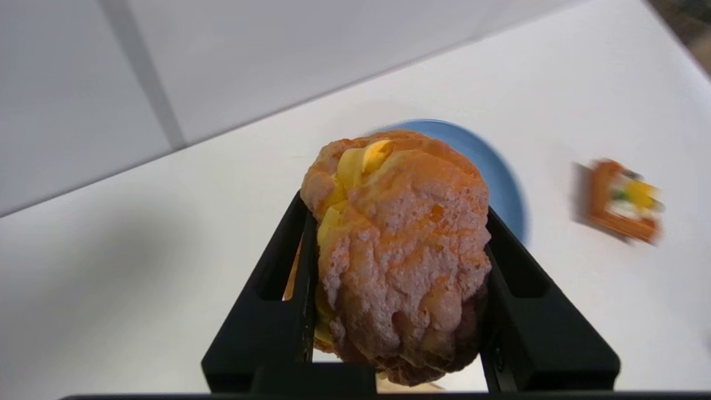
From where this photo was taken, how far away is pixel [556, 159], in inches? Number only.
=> 18.4
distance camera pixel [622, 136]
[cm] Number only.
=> 51.1
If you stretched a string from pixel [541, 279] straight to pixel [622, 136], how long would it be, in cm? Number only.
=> 55.0
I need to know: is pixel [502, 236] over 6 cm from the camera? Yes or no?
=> yes
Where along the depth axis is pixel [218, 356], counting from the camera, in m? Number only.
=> 0.074
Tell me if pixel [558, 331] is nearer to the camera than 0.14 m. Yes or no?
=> yes
